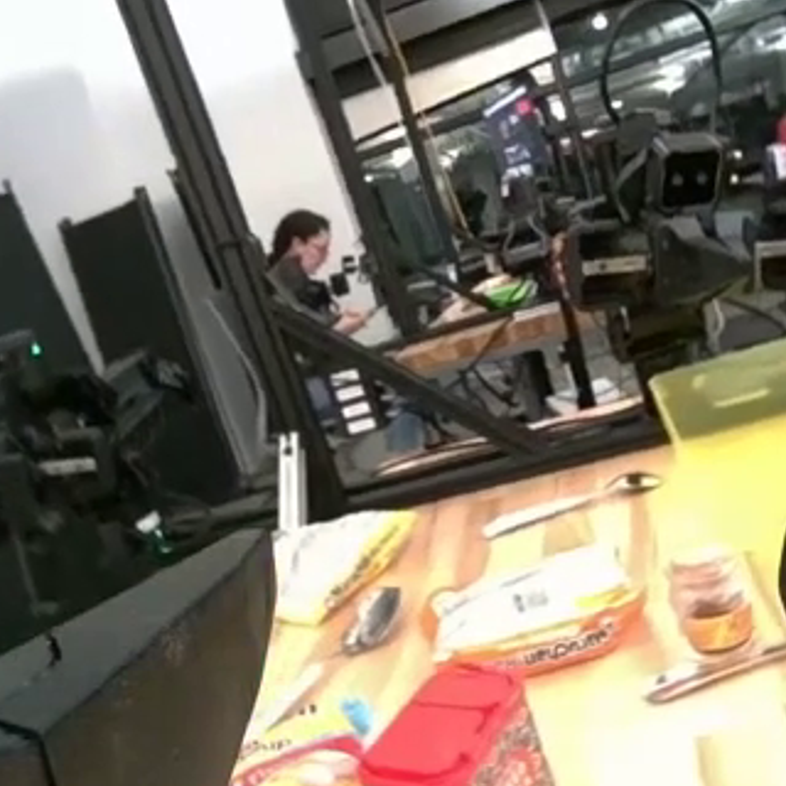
Sliding the red-lidded spice container near (458, 779) over to the spice jar near (708, 595) would move it in the image in this vertical direction: up.
With the red-lidded spice container near (458, 779) as reference, camera depth of the spice jar near (708, 595): farther.
For the red-lidded spice container near (458, 779) to get to the spice jar near (708, 595), it must be dragged across the image to the right.
